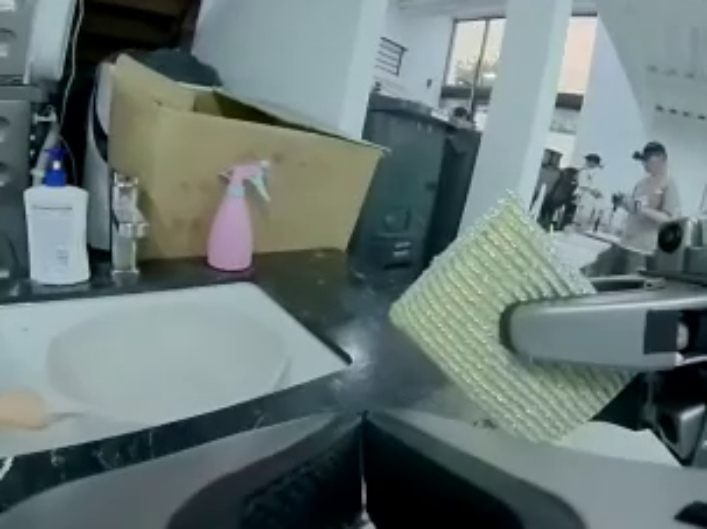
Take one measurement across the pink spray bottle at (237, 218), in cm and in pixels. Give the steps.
Physical size ≈ 20.1 cm
Edges: (226, 268), (250, 164)
Apparent size = √((250 − 226)² + (268 − 164)²) = 107 px
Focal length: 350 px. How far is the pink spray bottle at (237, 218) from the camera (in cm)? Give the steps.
Distance from the camera = focal length × physical size / apparent size = 350 × 20.1 / 107 = 65.7 cm
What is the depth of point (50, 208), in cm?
41.6
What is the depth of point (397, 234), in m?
1.54
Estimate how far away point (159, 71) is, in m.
1.20
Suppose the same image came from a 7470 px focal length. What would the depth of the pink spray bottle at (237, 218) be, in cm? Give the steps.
Distance from the camera = focal length × physical size / apparent size = 7470 × 20.1 / 107 = 1403.2 cm
